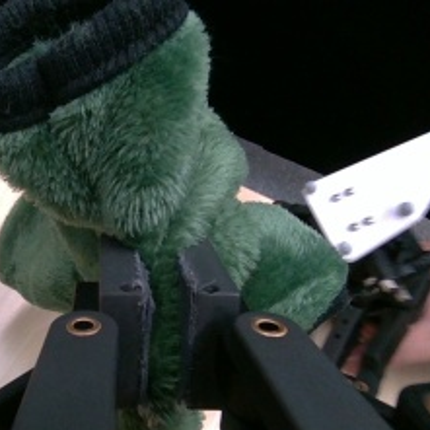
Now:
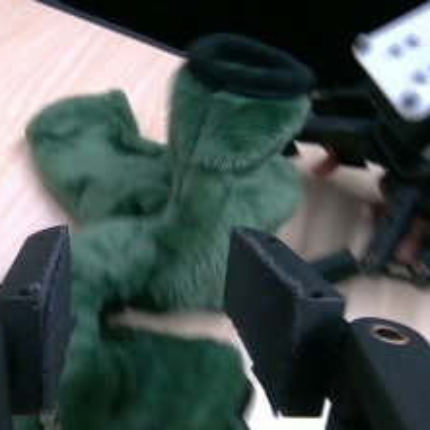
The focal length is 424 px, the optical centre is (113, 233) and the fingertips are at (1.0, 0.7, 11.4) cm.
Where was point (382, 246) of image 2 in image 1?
[334, 354]
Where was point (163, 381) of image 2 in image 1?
out of view
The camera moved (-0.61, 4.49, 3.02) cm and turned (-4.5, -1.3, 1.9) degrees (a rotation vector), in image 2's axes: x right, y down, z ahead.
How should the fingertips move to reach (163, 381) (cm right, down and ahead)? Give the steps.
Same point in image 1: out of view, so can't triangulate
Depth by eye ~ 17.7 cm
Right of the camera = (x - centre x) * depth / focal length = (163 - 113) * 17.7 / 424 = 2.1 cm
Down from the camera = (y - centre y) * depth / focal length = (381 - 233) * 17.7 / 424 = 6.2 cm
From the fingertips = (right, down, depth) - fingertips = (2.1, 6.2, 17.7) - (1.0, 0.7, 11.4) = (1.1, 5.5, 6.3) cm
Between the fingers? no
